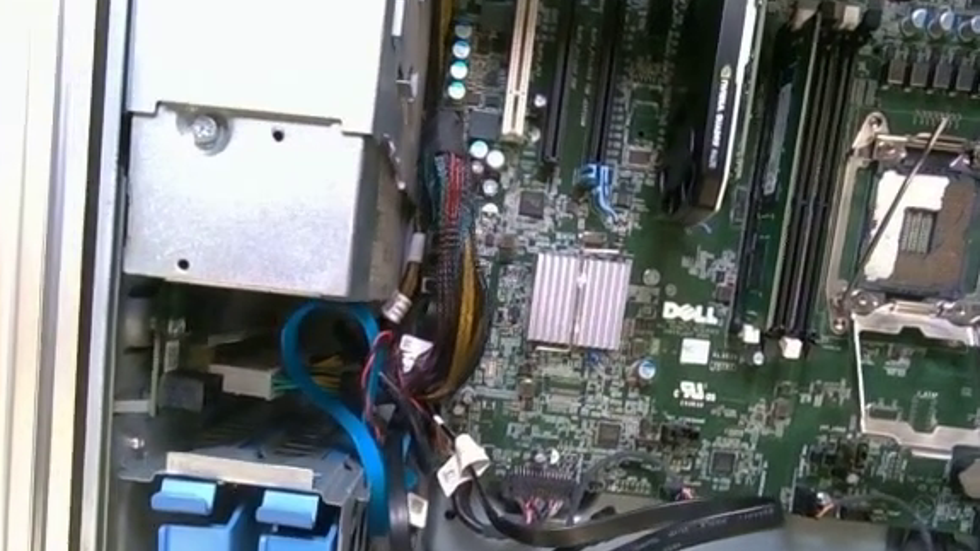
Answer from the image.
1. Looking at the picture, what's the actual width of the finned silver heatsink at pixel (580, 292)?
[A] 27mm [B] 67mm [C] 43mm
C
